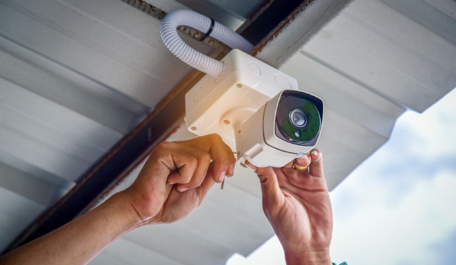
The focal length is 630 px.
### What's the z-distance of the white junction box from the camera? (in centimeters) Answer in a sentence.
The distance from the camera to the white junction box is 84.6 centimeters.

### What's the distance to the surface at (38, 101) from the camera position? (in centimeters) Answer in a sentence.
By my estimate, the surface at (38, 101) is 102.4 centimeters from the camera.

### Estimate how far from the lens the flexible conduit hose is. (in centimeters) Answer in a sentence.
The flexible conduit hose sits 88.5 centimeters from the camera.

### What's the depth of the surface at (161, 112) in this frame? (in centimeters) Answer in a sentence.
The surface at (161, 112) appears at a camera distance of 100.5 centimeters.

